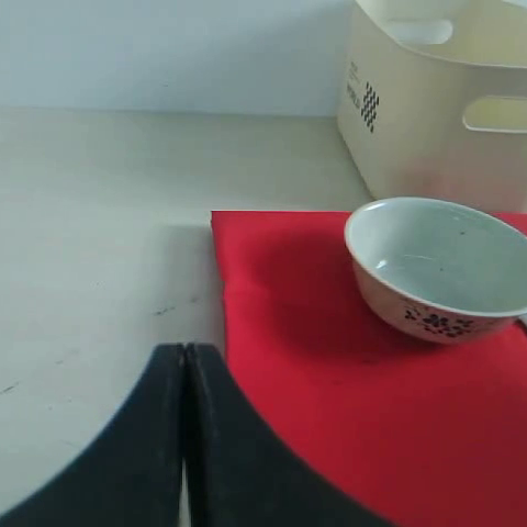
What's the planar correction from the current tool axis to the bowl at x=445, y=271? Shift 7.4 inches right and 3.5 inches down.
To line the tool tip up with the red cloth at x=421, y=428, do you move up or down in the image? Should be down.
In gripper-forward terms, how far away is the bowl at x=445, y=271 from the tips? Roughly 10.3 inches.
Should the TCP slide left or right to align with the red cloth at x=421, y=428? Right, no doubt.
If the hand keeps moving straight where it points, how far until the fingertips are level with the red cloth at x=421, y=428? That'd be 5.8 inches.
